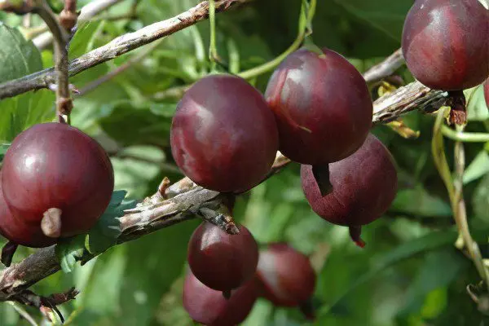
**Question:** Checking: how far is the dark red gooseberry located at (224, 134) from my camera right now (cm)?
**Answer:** approximately 17.9 cm

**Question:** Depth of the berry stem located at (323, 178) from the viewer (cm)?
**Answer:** approximately 19.3 cm

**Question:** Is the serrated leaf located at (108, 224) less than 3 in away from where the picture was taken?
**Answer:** no

